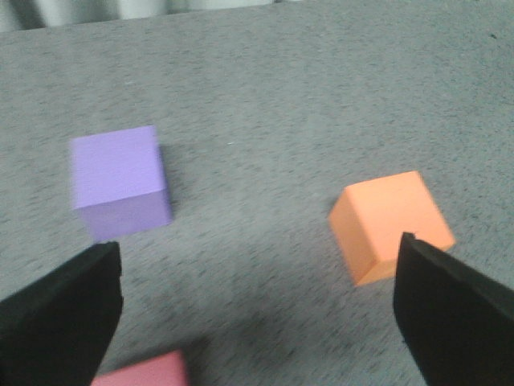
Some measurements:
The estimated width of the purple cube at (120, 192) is 0.06 metres.
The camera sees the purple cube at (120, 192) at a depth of 0.28 metres.
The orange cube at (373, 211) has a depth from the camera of 0.29 metres.
